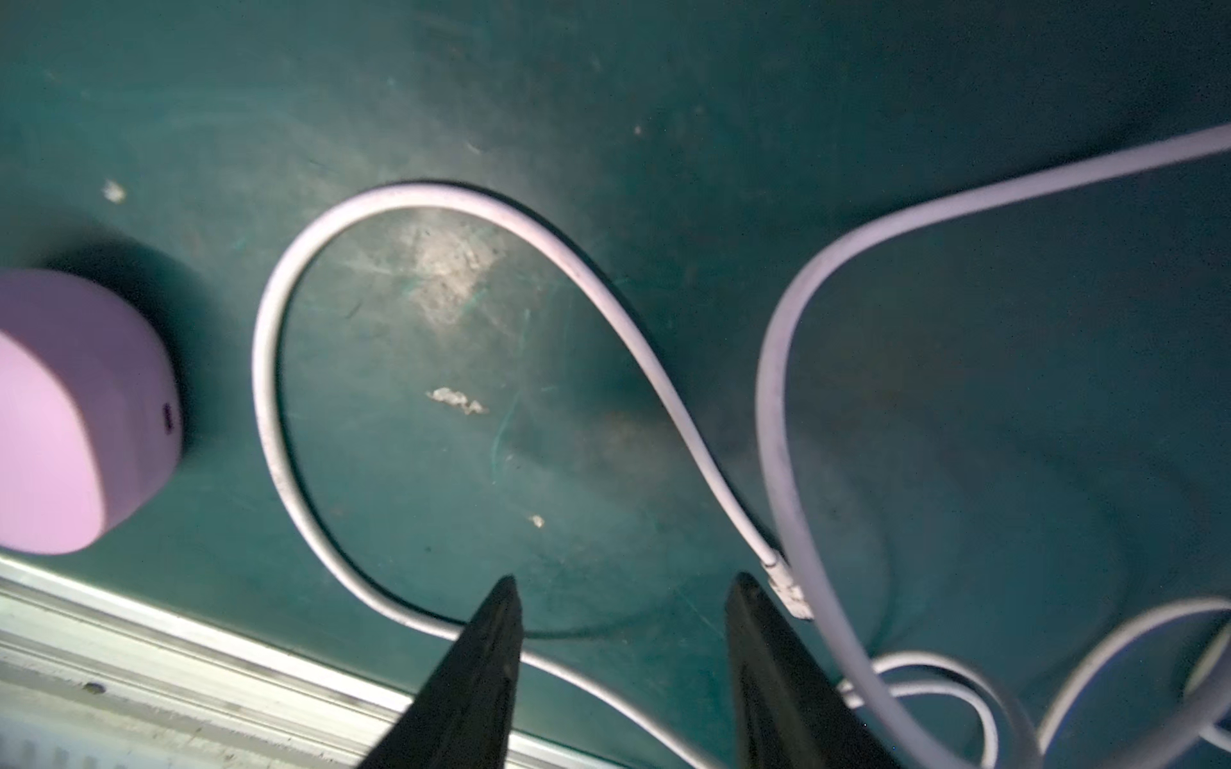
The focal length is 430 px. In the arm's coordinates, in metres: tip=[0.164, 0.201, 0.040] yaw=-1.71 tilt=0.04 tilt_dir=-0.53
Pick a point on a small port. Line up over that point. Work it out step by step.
Small port: pixel (168, 418)
Going straight down, the gripper lands at: (632, 497)
Offset right in the picture ≈ -0.114 m
Offset up in the picture ≈ 0.029 m
Picture right, in the arm's axes = (cos(yaw), sin(yaw)) = (cos(-1.71), sin(-1.71)) = (-0.139, -0.990)
Picture up, in the arm's axes = (-sin(yaw), cos(yaw)) = (0.990, -0.139)
Move = offset right * picture right + offset up * picture up = -0.114 * (-0.139, -0.990) + 0.029 * (0.990, -0.139) = (0.045, 0.109) m
New position = tip + move = (0.164, 0.201) + (0.045, 0.109) = (0.209, 0.310) m
Distance to move = sqrt(0.045^2 + 0.109^2) = 0.118 m
Lined up before moving (within 0.02 m)? 0.118 >= 0.02, so no
